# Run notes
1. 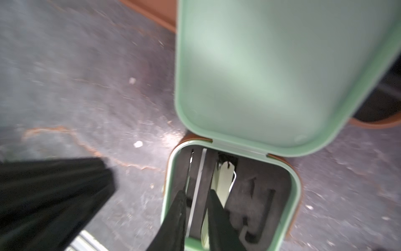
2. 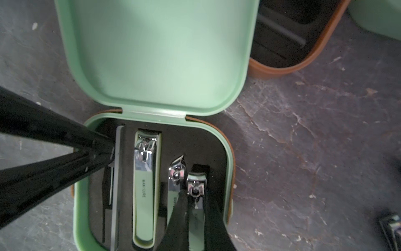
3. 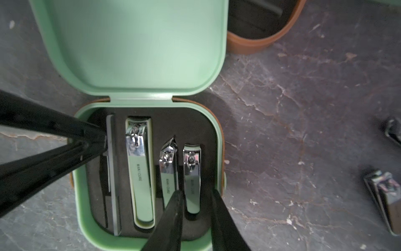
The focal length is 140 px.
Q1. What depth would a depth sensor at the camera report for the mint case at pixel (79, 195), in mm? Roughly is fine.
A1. 110 millimetres.

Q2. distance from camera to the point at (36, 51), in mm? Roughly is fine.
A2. 112 millimetres.

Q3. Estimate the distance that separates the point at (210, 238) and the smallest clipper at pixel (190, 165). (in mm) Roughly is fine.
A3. 60 millimetres.

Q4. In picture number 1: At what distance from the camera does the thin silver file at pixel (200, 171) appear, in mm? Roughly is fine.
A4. 136 millimetres.

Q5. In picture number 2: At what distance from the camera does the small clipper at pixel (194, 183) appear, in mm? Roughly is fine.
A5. 95 millimetres.

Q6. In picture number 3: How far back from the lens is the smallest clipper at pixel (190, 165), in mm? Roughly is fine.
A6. 102 millimetres.

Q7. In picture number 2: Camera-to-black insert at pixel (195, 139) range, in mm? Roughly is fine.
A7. 98 millimetres.

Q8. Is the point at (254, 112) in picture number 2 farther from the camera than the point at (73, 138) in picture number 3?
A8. Yes.

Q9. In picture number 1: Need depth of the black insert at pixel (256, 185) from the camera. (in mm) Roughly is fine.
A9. 128 millimetres.

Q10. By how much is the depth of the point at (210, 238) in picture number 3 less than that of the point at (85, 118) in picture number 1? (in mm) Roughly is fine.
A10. 41 millimetres.

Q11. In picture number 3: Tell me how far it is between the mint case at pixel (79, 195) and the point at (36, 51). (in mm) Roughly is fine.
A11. 112 millimetres.

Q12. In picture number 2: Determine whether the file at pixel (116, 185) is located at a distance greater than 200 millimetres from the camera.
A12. No.

